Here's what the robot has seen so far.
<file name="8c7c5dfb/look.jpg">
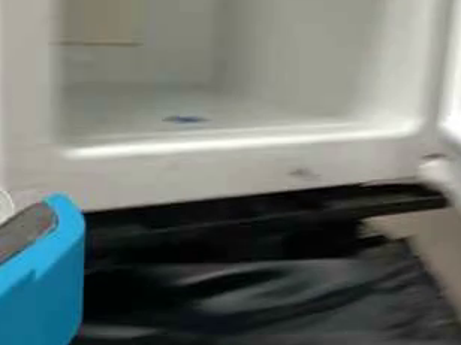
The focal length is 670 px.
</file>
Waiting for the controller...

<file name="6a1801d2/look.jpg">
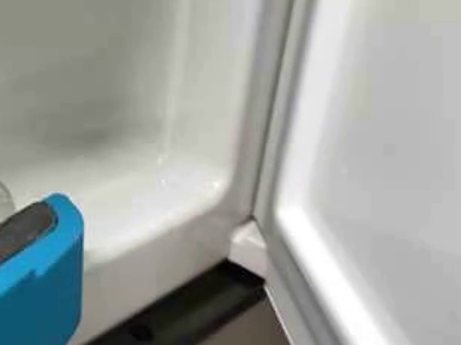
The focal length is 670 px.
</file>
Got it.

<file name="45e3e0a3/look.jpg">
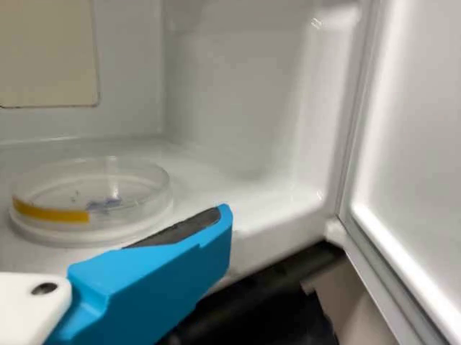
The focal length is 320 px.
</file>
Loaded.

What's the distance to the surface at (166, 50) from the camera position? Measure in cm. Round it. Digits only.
36
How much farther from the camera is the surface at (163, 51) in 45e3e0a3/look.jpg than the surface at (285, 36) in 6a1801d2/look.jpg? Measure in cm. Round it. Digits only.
12
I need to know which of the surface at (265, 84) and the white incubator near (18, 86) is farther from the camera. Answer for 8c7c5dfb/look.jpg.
surface at (265, 84)
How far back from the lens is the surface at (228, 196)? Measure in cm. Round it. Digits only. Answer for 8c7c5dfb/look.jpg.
40
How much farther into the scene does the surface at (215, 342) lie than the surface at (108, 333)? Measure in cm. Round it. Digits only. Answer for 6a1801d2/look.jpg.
4
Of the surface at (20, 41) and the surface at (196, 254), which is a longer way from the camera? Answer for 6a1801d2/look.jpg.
surface at (20, 41)
